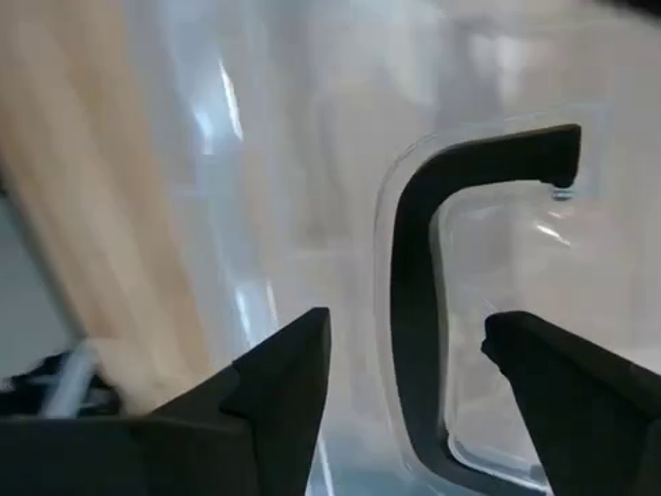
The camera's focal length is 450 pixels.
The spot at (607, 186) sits 20.5 centimetres from the camera.
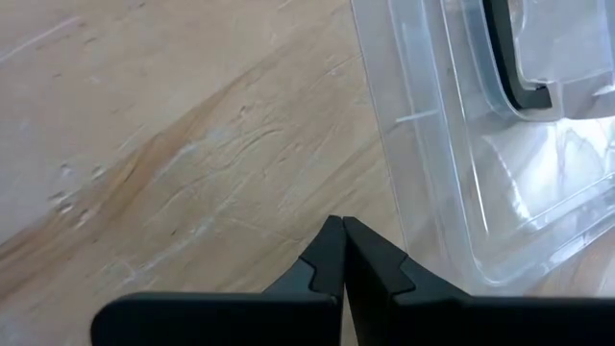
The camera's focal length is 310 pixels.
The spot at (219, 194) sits 9.1 centimetres from the camera.
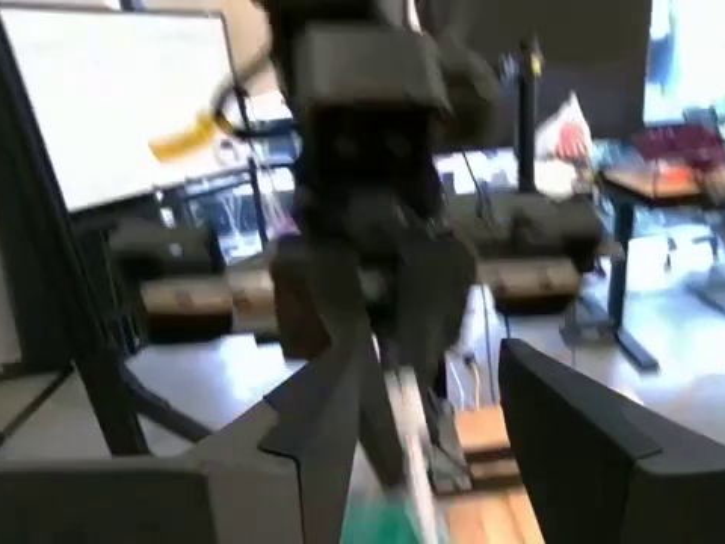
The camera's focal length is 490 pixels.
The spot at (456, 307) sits 16.6 centimetres from the camera.
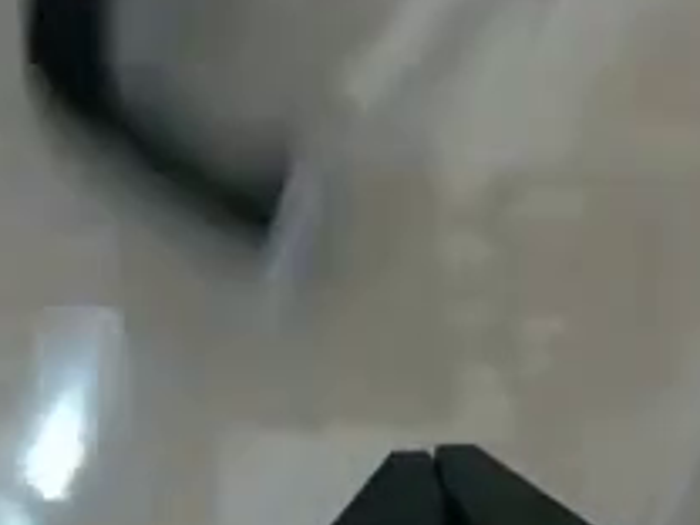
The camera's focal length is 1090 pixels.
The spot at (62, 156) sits 14.2 centimetres from the camera.
